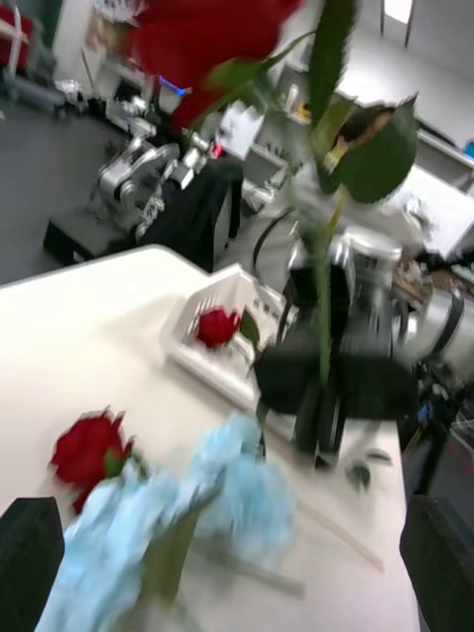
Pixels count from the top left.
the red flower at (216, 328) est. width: 68 mm.
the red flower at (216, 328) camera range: 696 mm.
